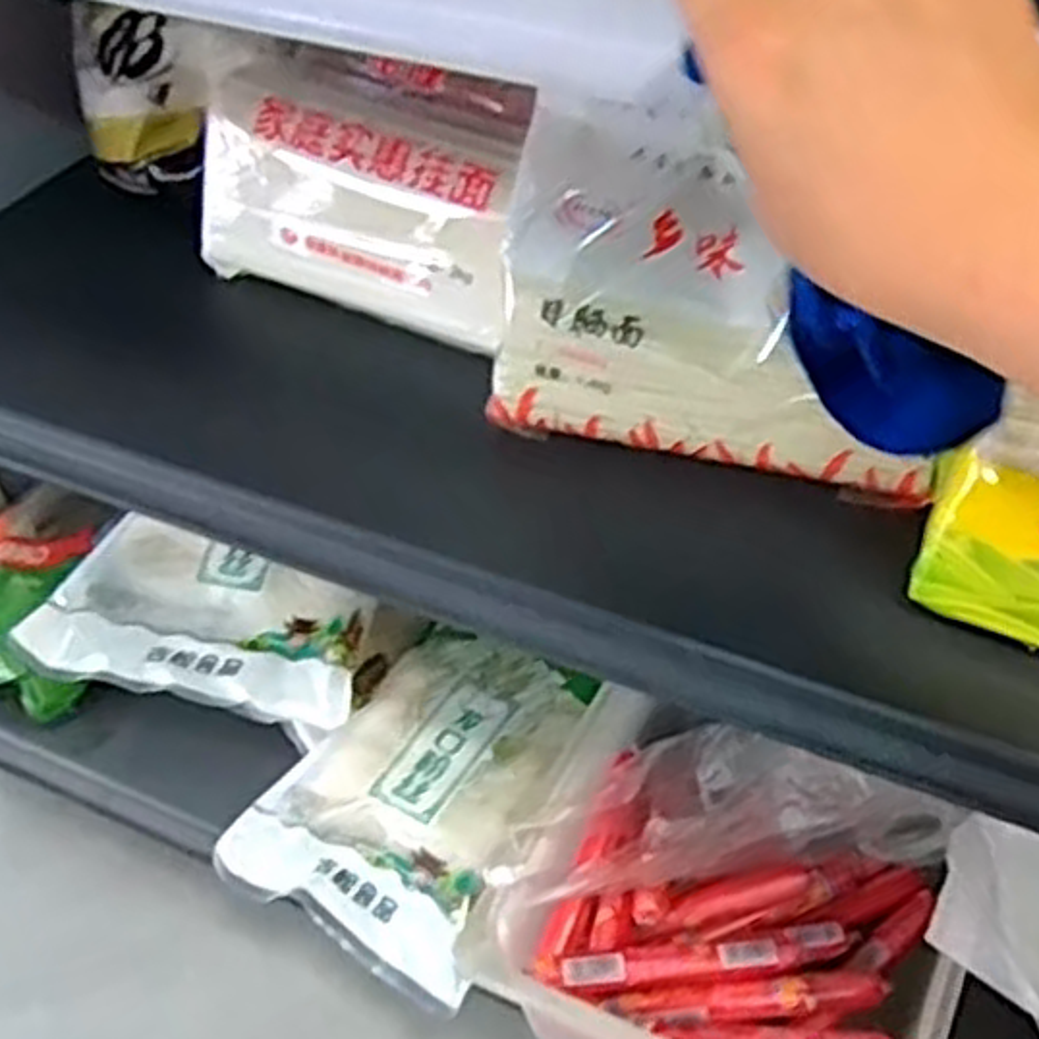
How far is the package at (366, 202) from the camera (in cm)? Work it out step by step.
Endpoints: (202, 172), (505, 219)
True size ≈ 18.6 cm
Size in the image = √((505 − 202)² + (219 − 172)²) = 307 px
Focal length ≈ 1210 px
Depth = focal length × true size / size in the image = 1210 × 18.6 / 307 = 73.3 cm
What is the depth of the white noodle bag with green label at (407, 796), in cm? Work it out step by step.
Endpoints: (517, 649), (375, 975)
True size ≈ 23.1 cm
Size in the image = √((517 − 375)² + (975 − 649)²) = 356 px
Depth = focal length × true size / size in the image = 1210 × 23.1 / 356 = 78.5 cm
